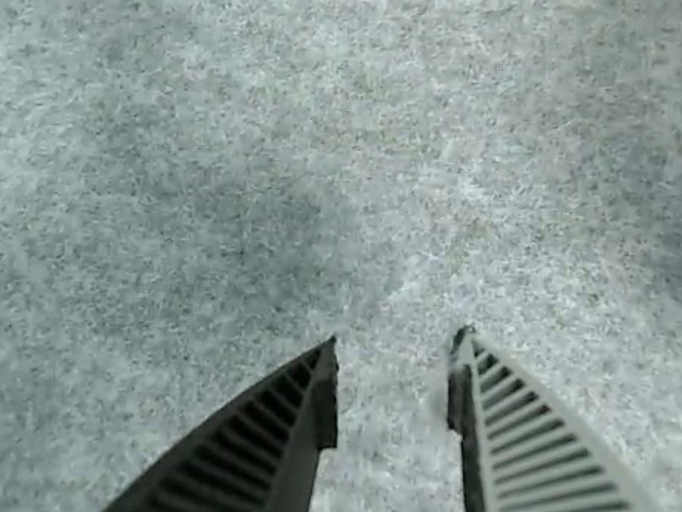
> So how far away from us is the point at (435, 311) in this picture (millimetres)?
177 mm
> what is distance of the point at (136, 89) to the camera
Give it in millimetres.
201 mm
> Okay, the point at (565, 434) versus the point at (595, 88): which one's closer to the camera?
the point at (565, 434)
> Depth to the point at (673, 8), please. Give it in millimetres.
193 mm
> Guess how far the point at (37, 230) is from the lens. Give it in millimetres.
193 mm
